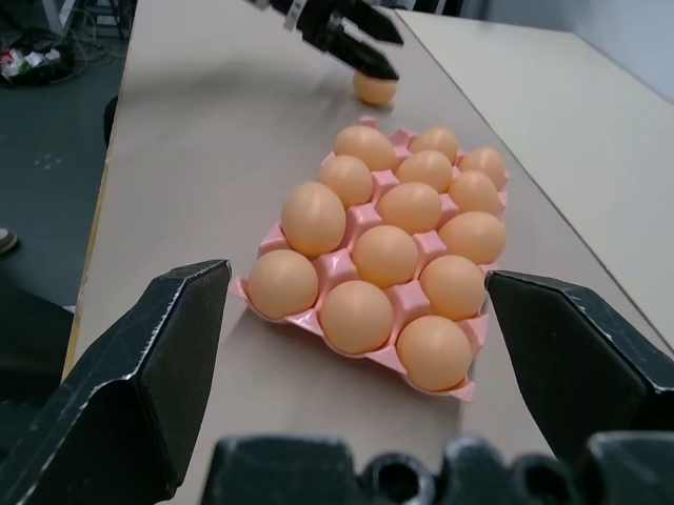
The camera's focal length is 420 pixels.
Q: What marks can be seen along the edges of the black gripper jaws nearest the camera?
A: Pale scuffs and worn edges
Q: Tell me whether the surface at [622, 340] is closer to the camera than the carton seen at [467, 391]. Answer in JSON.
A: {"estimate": true}
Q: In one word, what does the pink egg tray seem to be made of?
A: Plastic
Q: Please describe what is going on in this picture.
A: A pink tray filled with light brown eggs sits on a pale tabletop between two black gripper jaws. Beyond the tray, another dark gripper is positioned over a single egg on the table. Part of a dark floor with some cables is visible to the left.
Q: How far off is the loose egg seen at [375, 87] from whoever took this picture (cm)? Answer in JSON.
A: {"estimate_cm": 42.9}
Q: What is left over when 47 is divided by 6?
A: A remainder of 5
